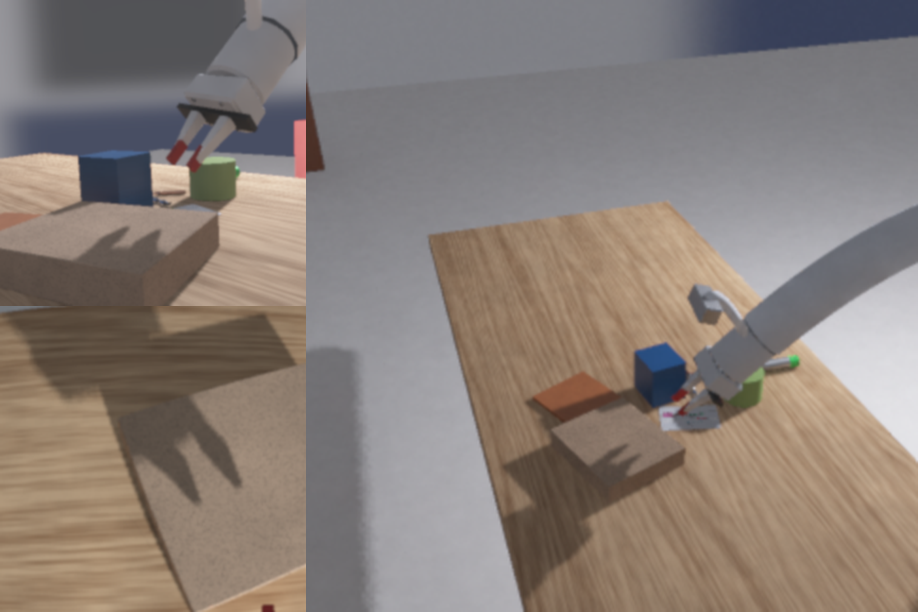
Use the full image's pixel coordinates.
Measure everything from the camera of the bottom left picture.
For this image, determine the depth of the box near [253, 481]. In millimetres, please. Around 228 millimetres.
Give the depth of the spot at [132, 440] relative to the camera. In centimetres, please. About 24.2 centimetres.
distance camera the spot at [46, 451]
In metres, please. About 0.274 metres from the camera.
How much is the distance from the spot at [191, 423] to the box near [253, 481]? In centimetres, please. Roughly 5.2 centimetres in a straight line.
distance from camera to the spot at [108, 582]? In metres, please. Around 0.236 metres.
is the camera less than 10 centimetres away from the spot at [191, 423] no
